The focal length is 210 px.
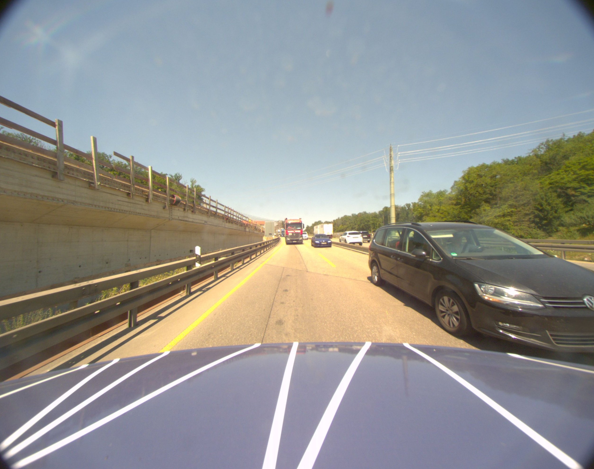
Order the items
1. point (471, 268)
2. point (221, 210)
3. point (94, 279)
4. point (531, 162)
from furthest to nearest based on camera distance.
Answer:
point (531, 162), point (221, 210), point (94, 279), point (471, 268)

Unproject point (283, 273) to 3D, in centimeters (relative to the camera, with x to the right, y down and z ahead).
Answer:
(-59, 166, 905)

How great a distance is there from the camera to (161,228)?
12.0 meters

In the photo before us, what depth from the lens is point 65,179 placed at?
6.31 m

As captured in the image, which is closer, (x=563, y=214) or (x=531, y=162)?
(x=563, y=214)

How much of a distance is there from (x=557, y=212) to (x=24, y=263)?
244ft

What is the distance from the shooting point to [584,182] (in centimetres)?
4888

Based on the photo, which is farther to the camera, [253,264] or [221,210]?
[221,210]

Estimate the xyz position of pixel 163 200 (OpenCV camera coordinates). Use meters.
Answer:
(-6.95, -1.75, 11.08)

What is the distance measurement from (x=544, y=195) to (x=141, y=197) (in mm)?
73489

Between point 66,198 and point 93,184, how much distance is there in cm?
91

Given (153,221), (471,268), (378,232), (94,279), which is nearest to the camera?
(471,268)

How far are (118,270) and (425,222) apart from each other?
8679 centimetres

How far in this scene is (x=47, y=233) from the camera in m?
6.71

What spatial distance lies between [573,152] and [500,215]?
1099 inches

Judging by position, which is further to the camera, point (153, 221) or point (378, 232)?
point (153, 221)

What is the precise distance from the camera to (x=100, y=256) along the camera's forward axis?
8553 mm

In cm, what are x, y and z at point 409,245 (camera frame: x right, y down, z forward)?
(263, 27, 504)

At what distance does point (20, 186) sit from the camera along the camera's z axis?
17.2 ft

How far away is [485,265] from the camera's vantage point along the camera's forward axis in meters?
3.95

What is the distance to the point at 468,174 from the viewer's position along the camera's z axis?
216ft

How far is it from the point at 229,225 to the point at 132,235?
13342 mm

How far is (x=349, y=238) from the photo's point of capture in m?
22.8
